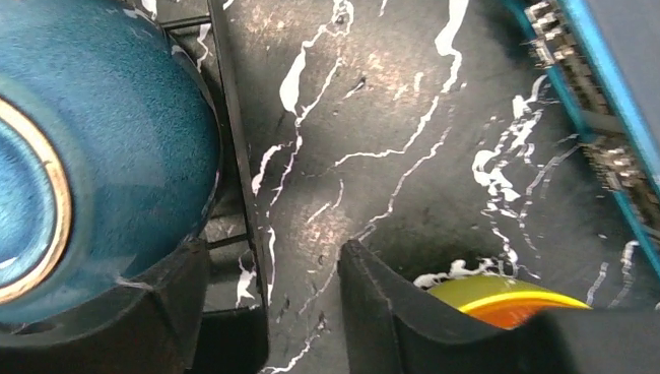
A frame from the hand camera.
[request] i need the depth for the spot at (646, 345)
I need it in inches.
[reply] Roughly 1.4 inches.
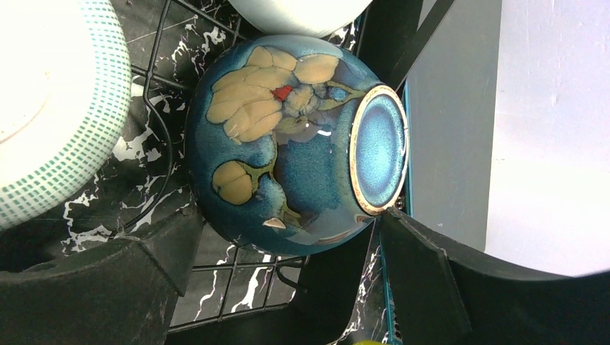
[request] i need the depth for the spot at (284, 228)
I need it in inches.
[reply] Roughly 4.9 inches.
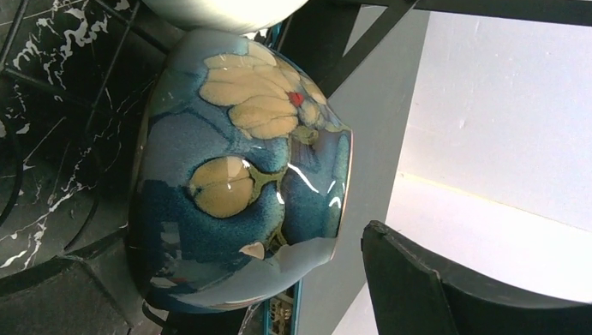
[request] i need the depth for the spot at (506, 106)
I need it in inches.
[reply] Roughly 20.6 inches.
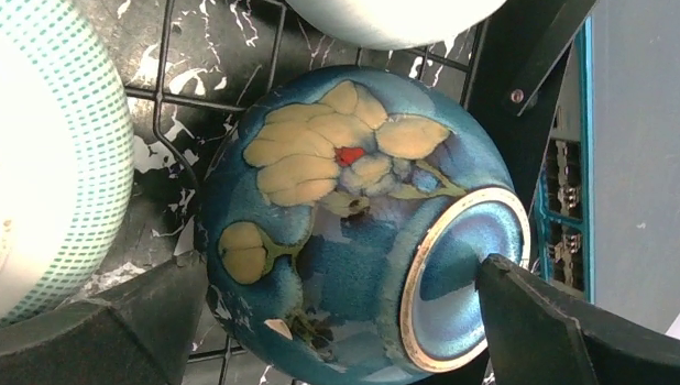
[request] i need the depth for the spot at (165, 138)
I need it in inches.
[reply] Roughly 6.8 inches.
